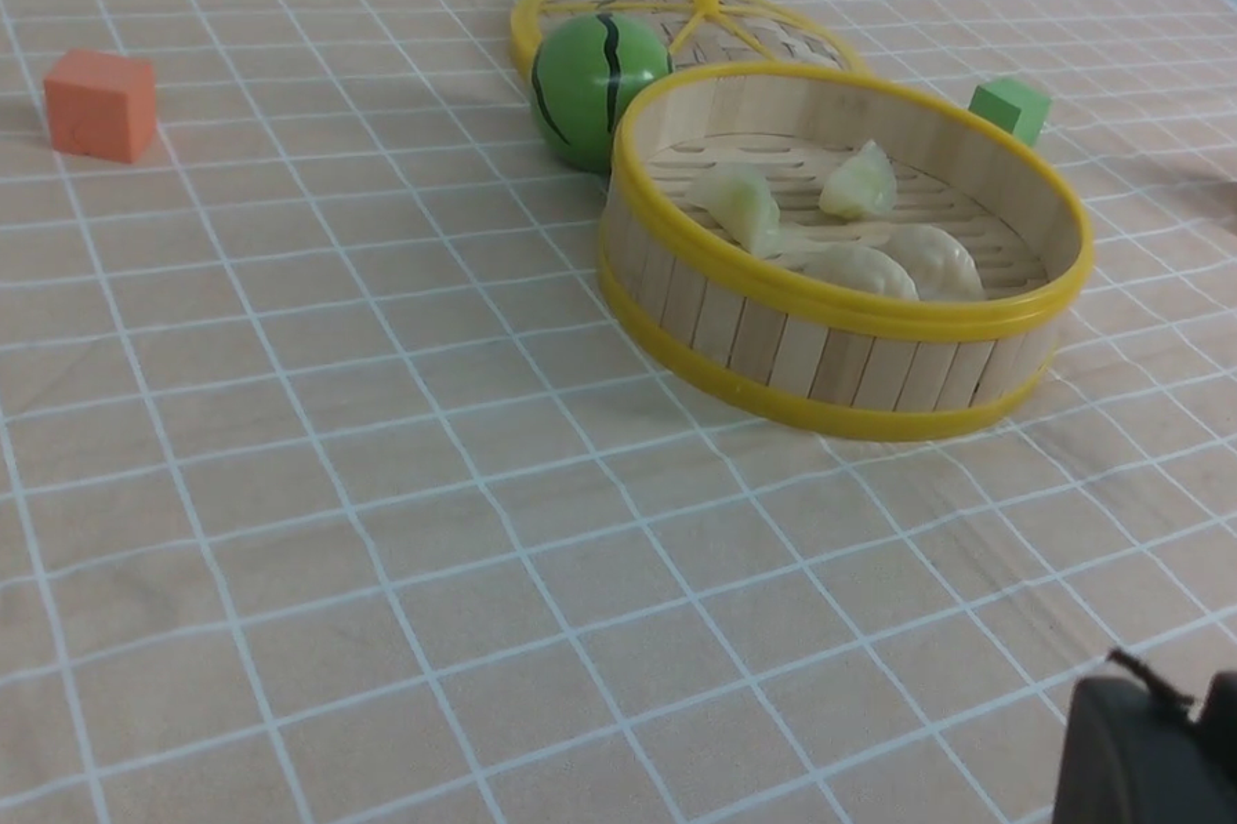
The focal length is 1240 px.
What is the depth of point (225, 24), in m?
0.698
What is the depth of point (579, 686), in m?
0.397
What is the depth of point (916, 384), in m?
0.508
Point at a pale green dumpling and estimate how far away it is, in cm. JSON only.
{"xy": [859, 193], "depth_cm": 60.0}
